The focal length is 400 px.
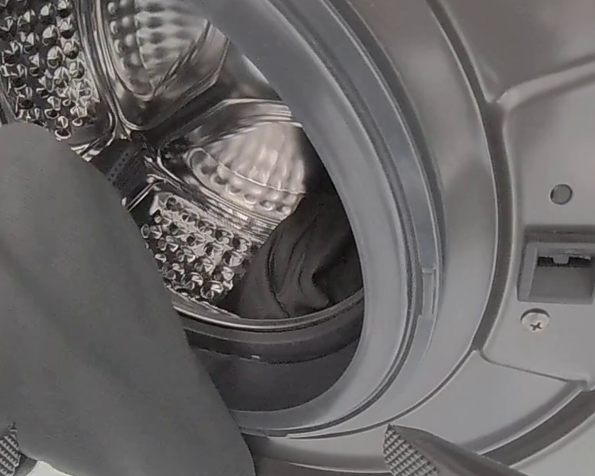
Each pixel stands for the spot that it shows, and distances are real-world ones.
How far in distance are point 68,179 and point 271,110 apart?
311 millimetres

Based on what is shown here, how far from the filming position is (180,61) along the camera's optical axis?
1.342ft

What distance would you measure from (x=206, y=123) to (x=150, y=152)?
0.365ft

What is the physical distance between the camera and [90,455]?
14.0 centimetres

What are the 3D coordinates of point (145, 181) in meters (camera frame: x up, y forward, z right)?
(0.079, 0.517, -0.208)

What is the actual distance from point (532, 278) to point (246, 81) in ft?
1.18

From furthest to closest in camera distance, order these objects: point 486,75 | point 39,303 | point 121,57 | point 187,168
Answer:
point 187,168 > point 121,57 > point 39,303 > point 486,75

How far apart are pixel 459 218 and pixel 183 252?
0.44 metres

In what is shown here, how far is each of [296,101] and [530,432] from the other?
152 millimetres

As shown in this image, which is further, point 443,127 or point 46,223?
point 46,223

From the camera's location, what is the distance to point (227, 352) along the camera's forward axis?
0.30 m

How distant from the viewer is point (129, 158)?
0.48m

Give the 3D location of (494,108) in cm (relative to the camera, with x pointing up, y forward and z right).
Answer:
(2.7, 8.2, 4.3)

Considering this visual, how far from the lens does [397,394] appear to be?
15.8 centimetres

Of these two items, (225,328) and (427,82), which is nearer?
(427,82)

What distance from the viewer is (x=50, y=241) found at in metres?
0.13

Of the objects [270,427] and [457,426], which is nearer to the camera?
[457,426]

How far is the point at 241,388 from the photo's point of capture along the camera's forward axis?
0.804 feet

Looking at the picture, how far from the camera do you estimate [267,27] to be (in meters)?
0.08

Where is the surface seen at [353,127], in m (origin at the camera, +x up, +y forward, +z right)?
(0.025, 0.091, 0.013)

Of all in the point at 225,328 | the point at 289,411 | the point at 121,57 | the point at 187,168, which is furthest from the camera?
the point at 187,168

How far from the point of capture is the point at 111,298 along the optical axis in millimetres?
144
